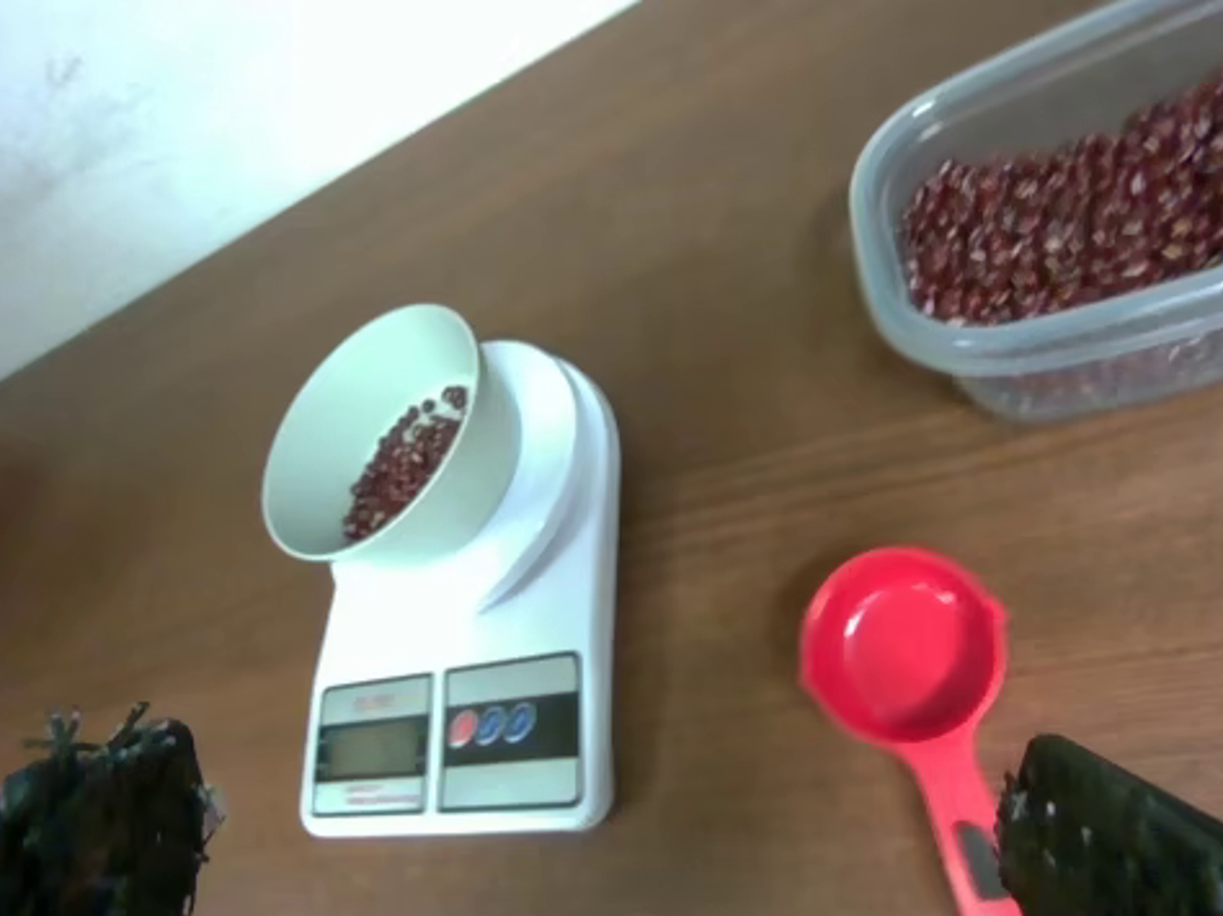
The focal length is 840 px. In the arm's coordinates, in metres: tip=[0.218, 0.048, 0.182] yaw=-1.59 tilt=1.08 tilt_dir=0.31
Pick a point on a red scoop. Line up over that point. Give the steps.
Red scoop: at (906, 623)
Where the gripper would land: (954, 898)
Error right in the image ~ 0.001 m
Error up in the image ~ 0.078 m
Image right, in the arm's axes = (cos(yaw), sin(yaw)) = (cos(-1.59), sin(-1.59)) = (-0.019, -1.000)
Image up, in the arm's axes = (-sin(yaw), cos(yaw)) = (1.000, -0.019)
Move = error right * image right + error up * image up = 0.001 * (-0.019, -1.000) + 0.078 * (1.000, -0.019) = (0.078, -0.002) m
Target = tip + move = (0.218, 0.048) + (0.078, -0.002) = (0.296, 0.046) m
Length of the move = sqrt(0.078**2 + (-0.002)**2) = 0.078 m
Lined up before the move (within 0.02 m)? 0.078 >= 0.02, so no
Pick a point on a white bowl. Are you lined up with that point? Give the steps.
White bowl: at (406, 357)
Where the gripper would land: (954, 898)
Error right in the image ~ -0.192 m
Error up in the image ~ 0.230 m
Image right, in the arm's axes = (cos(yaw), sin(yaw)) = (cos(-1.59), sin(-1.59)) = (-0.019, -1.000)
Image up, in the arm's axes = (-sin(yaw), cos(yaw)) = (1.000, -0.019)
Move = error right * image right + error up * image up = -0.192 * (-0.019, -1.000) + 0.230 * (1.000, -0.019) = (0.234, 0.188) m
Target = tip + move = (0.218, 0.048) + (0.234, 0.188) = (0.452, 0.236) m
Length of the move = sqrt(0.234**2 + 0.188**2) = 0.300 m
Lined up (within 0.02 m)? 0.300 >= 0.02, so no
